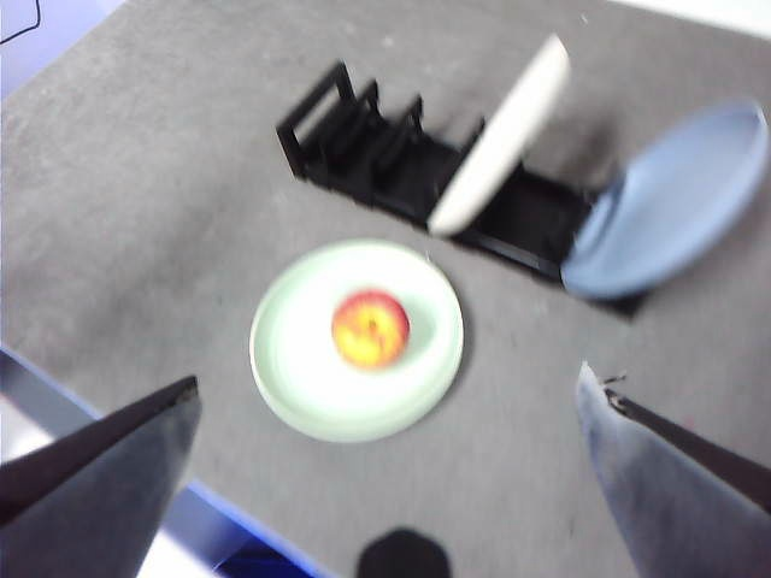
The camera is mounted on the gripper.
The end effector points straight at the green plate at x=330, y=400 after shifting 6 centimetres to the left and 20 centimetres down.
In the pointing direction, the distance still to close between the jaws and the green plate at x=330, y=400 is 31 centimetres.
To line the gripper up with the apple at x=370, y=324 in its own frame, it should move 2 centimetres to the left and 12 centimetres down.
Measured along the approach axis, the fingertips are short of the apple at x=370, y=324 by 31 centimetres.
